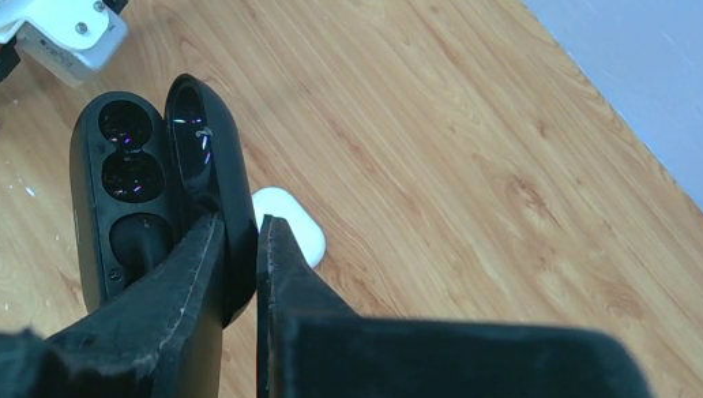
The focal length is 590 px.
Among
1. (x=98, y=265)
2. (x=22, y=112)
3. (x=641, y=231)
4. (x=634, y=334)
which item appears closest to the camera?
(x=98, y=265)

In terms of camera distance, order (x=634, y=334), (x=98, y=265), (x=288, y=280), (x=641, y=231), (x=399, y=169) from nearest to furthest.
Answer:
(x=288, y=280) → (x=98, y=265) → (x=399, y=169) → (x=634, y=334) → (x=641, y=231)

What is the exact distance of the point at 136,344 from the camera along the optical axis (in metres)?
0.07

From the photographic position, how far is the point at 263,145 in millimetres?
457

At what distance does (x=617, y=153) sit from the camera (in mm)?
594

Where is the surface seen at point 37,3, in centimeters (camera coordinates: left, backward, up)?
(14.9, -25.3, 9.3)

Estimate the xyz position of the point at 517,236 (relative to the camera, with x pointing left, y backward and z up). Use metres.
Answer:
(-0.136, -0.521, -0.030)

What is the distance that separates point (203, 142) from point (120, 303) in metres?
0.06

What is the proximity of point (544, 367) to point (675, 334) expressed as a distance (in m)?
0.59

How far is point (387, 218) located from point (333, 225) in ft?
0.16

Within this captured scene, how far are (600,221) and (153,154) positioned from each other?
493 mm

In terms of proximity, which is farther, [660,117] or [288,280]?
[660,117]

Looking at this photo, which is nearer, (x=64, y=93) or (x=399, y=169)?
(x=64, y=93)

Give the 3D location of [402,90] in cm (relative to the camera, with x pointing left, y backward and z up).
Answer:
(-4.3, -52.2, 9.6)

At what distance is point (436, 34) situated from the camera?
0.56m

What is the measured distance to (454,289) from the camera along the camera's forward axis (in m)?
0.48

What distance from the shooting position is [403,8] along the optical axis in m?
0.55

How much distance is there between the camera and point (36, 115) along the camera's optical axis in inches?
15.51

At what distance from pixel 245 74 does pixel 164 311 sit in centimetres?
40.9

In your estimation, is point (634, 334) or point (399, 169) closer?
point (399, 169)

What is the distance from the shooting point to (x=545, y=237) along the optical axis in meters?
0.53

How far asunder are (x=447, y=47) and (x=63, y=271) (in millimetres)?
387

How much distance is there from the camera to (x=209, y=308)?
10.8 centimetres
